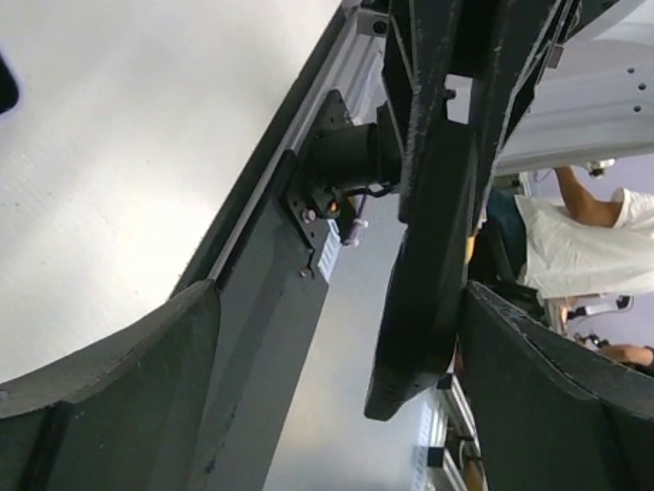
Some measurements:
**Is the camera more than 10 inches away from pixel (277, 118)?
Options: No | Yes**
Yes

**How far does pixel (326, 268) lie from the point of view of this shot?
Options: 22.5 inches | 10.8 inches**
22.5 inches

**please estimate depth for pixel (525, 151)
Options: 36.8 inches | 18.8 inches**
18.8 inches

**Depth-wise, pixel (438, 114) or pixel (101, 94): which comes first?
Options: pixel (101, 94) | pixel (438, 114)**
pixel (438, 114)

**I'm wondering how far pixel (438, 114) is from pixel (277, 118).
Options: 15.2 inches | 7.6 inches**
15.2 inches

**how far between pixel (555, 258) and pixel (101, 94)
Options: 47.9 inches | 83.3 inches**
83.3 inches

